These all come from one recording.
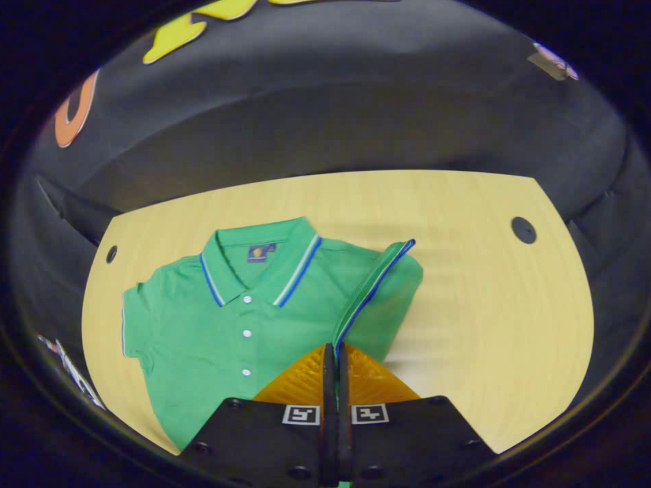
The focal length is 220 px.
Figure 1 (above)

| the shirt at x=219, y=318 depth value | 0.228 m |
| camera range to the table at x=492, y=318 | 0.181 m |
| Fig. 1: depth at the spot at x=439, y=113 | 0.216 m |
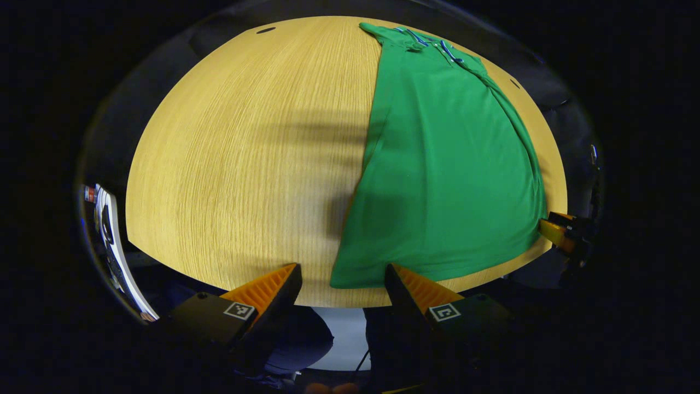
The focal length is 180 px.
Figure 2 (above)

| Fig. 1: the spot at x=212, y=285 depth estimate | 0.251 m |
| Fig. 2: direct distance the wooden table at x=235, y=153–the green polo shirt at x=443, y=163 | 0.189 m |
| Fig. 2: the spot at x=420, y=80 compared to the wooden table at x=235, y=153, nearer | the wooden table at x=235, y=153 |
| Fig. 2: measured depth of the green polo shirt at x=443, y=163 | 0.138 m |
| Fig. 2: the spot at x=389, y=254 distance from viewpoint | 0.129 m |
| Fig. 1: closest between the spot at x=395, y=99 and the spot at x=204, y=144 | the spot at x=395, y=99 |
